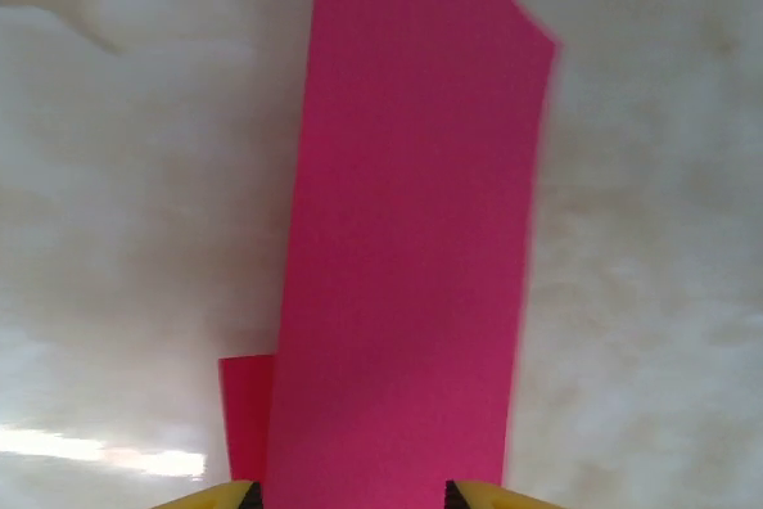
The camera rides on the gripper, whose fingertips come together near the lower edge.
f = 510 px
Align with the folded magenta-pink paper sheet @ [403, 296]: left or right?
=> right
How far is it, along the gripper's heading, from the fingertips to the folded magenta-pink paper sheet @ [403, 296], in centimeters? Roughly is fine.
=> roughly 7 cm
